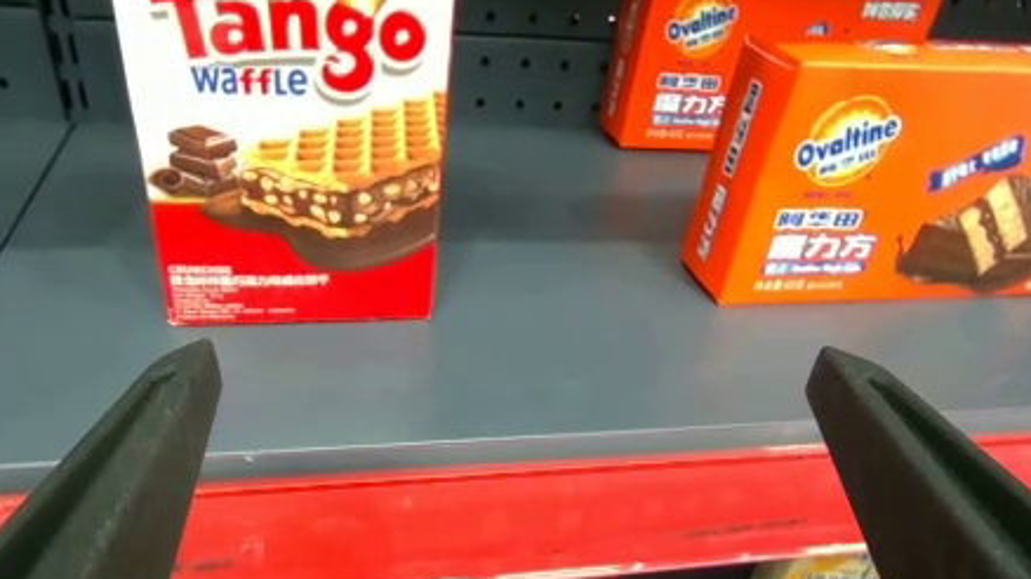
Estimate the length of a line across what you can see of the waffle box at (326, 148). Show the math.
Actual size ~ 10.6 cm
Edge pixels: (140, 148), (446, 148)
Size in pixels = 446 - 140 = 306 px
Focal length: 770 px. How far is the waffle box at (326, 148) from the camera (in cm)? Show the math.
Distance from the camera = focal length * actual size / size in pixels = 770 * 10.6 / 306 = 26.7 cm
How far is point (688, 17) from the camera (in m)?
0.463
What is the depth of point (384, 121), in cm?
27.2
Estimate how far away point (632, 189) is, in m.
0.441
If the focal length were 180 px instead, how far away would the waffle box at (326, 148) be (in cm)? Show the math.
Distance from the camera = focal length * actual size / size in pixels = 180 * 10.6 / 306 = 6.2 cm
